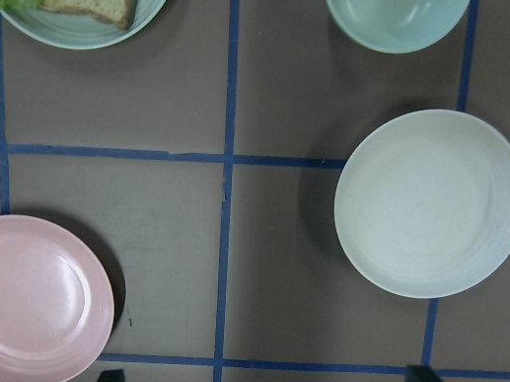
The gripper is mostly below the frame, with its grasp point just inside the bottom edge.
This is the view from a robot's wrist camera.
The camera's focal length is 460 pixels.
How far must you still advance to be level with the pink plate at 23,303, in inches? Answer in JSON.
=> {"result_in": 14.1}
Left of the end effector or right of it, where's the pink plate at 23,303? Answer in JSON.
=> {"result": "left"}
